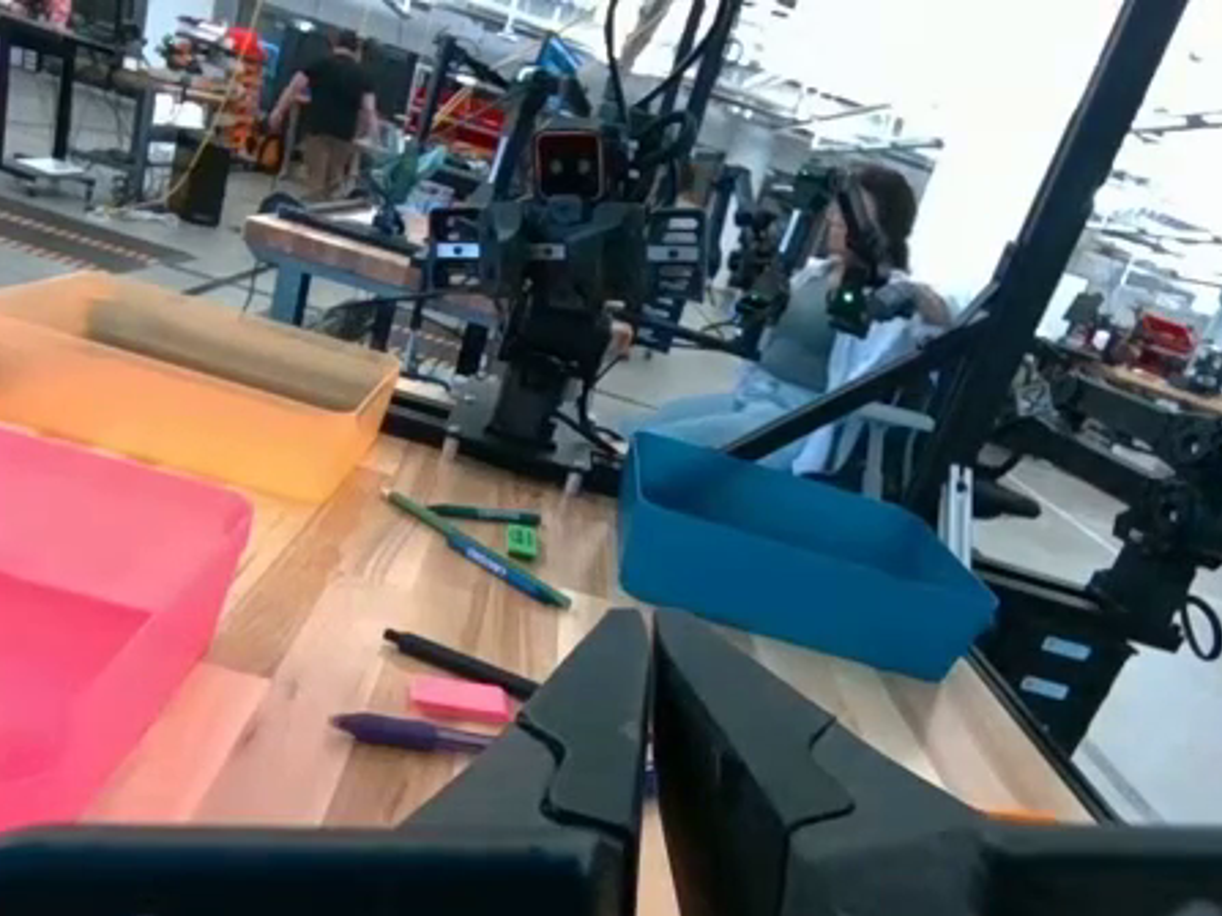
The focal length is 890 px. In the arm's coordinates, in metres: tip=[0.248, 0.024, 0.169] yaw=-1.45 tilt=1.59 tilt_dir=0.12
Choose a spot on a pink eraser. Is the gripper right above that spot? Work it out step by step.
Pink eraser: at (455, 698)
Spot straight below the gripper: below the picture
Error right in the picture: about -0.018 m
Error up in the picture: about 0.272 m
Picture right, in the arm's axes = (cos(yaw), sin(yaw)) = (cos(-1.45), sin(-1.45)) = (0.121, -0.993)
Picture up, in the arm's axes = (-sin(yaw), cos(yaw)) = (0.993, 0.121)
Move = error right * picture right + error up * picture up = -0.018 * (0.121, -0.993) + 0.272 * (0.993, 0.121) = (0.268, 0.051) m
New position = tip + move = (0.248, 0.024) + (0.268, 0.051) = (0.516, 0.075) m
Length of the move = sqrt(0.268^2 + 0.051^2) = 0.273 m
Lined up (within 0.02 m)? 0.273 >= 0.02, so no
